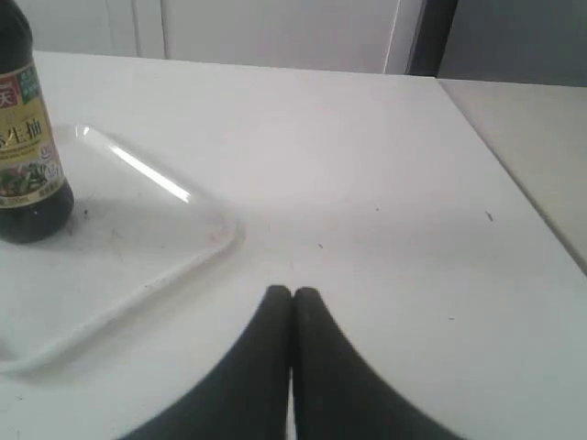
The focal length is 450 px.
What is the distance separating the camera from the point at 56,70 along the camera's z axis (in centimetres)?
62.6

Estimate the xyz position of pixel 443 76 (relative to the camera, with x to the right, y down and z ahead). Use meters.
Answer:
(0.371, -0.305, 1.117)

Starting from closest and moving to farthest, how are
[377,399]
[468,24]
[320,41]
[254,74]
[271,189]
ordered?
1. [377,399]
2. [271,189]
3. [254,74]
4. [468,24]
5. [320,41]

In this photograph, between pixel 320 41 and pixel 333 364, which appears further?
pixel 320 41

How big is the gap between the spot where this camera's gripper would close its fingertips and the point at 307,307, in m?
0.020

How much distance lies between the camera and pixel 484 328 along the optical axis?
1.045 ft

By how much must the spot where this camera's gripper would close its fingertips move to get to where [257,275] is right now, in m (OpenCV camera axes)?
(-0.026, 0.025, 0.221)

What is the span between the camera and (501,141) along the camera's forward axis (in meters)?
0.561

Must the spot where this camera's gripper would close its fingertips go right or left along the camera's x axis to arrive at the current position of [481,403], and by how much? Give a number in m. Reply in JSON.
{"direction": "right", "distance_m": 0.114}

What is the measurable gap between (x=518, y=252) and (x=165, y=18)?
0.965 meters

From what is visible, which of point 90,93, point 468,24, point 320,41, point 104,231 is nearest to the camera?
point 104,231

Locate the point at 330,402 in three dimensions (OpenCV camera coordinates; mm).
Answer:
(6, 30, 68)

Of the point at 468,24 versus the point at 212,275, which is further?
the point at 468,24

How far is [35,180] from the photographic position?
0.322m

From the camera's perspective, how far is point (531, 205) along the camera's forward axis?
1.479 ft

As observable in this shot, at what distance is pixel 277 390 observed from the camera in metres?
0.072

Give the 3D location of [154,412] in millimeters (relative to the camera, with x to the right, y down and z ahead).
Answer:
(-76, 117, 251)

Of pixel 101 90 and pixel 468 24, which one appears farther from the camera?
pixel 468 24

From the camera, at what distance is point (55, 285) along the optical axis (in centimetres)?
31.8

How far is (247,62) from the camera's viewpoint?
3.715 ft

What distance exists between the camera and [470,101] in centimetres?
66.1

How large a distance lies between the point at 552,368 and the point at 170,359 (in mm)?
244

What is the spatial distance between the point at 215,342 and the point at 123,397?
6.1cm

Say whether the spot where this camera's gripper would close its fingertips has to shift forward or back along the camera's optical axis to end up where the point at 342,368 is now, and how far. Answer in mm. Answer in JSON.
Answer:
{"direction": "back", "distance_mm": 42}

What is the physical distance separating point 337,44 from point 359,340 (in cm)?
93.6

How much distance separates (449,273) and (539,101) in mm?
453

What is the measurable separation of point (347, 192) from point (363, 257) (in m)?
0.092
